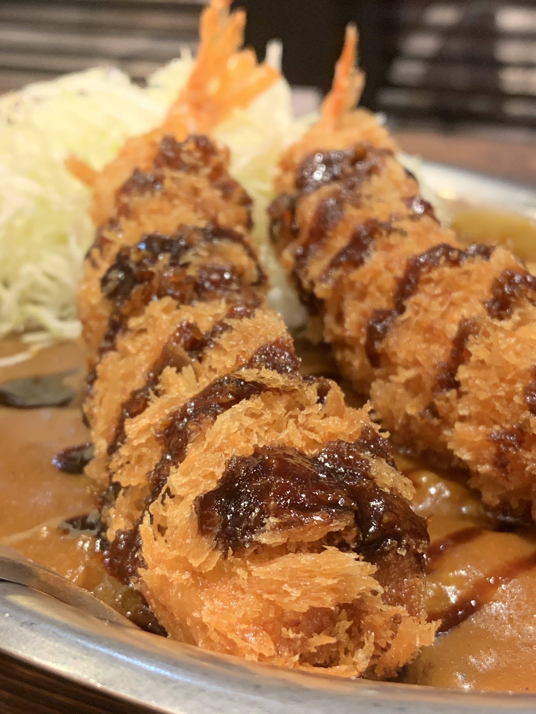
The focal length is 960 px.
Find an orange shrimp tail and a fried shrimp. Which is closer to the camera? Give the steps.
Orange shrimp tail: at (344, 83), depth ≈ 22.6 cm
Fried shrimp: at (234, 440), depth ≈ 12.9 cm
Depths: 12.9 < 22.6
Answer: fried shrimp
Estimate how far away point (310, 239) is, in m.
0.193
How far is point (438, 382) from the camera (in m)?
0.159
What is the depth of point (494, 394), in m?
0.151
